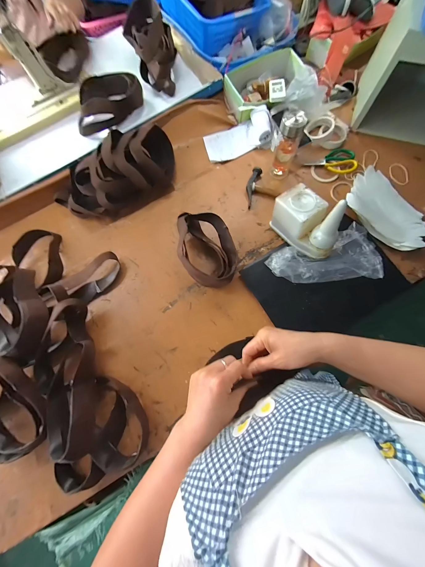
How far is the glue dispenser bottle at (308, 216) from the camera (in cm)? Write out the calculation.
Edges: (273, 208), (338, 234)
Physical span ≈ 20.2 cm
Apparent span = sqrt((338 - 273)^2 + (234 - 208)^2) = 70 px
Focal length ≈ 220 px
Distance = focal length * physical span / apparent span = 220 * 20.2 / 70 = 63.5 cm
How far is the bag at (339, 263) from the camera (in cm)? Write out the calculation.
Edges: (264, 263), (380, 255)
Physical span ≈ 35.2 cm
Apparent span = sqrt((380 - 264)^2 + (263 - 255)^2) = 116 px
Distance = focal length * physical span / apparent span = 220 * 35.2 / 116 = 66.8 cm
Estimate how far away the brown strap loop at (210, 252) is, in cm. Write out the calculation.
Edges: (208, 212), (208, 287)
Physical span ≈ 22.5 cm
Apparent span = 287 - 212 = 75 px
Distance = focal length * physical span / apparent span = 220 * 22.5 / 75 = 66.0 cm
